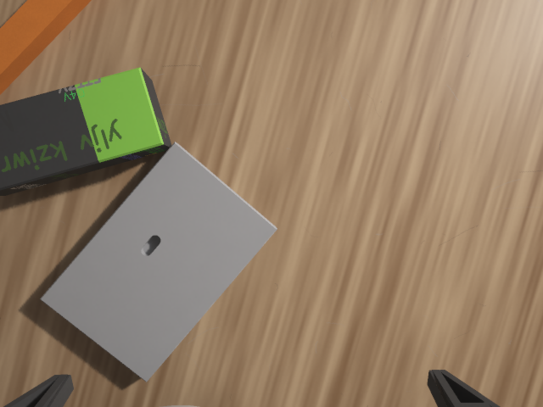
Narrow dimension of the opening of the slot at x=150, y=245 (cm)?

0.5

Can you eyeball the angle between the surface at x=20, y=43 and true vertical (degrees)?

90

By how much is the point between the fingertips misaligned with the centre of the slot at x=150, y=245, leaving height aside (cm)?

5.1

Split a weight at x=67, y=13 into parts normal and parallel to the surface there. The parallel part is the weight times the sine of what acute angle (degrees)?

90

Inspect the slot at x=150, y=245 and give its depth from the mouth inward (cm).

0.5

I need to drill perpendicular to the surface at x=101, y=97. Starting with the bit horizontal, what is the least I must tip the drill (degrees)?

90

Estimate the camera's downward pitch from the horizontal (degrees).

85

